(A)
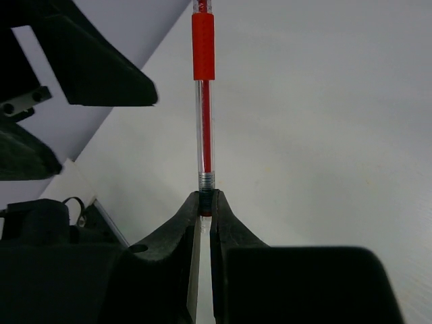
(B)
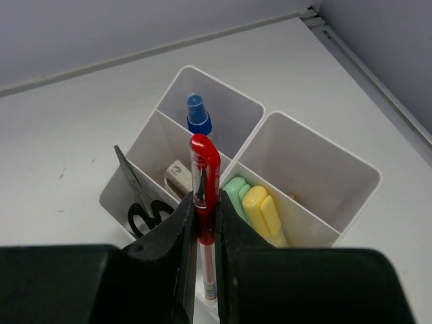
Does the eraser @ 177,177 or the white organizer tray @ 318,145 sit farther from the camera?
The eraser
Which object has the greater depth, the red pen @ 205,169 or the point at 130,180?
The point at 130,180
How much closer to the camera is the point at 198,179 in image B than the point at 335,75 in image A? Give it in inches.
9.1 in
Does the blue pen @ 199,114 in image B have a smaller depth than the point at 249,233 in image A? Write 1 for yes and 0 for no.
0
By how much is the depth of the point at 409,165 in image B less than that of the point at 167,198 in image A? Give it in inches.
3.2 in
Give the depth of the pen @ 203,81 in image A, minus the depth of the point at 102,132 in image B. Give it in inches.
-10.0 in
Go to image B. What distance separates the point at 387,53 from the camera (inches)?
16.2 in
